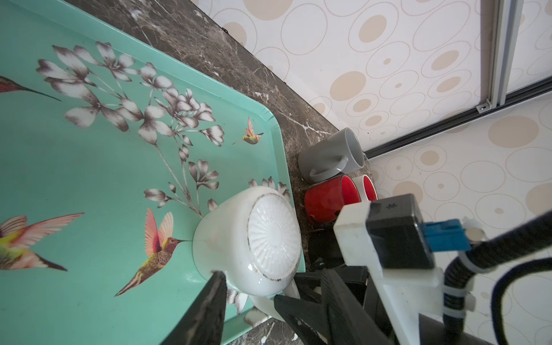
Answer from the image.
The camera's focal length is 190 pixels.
**Question:** In terms of the image's left and right, which way does the mug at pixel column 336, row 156 go to reach the teal floral tray at pixel column 131, row 143?
**Answer:** left

**Question:** Imagine the robot picked up the teal floral tray at pixel column 131, row 143 and placed it at the mug. Would it have moved the object closer to the camera or farther from the camera?
**Answer:** farther

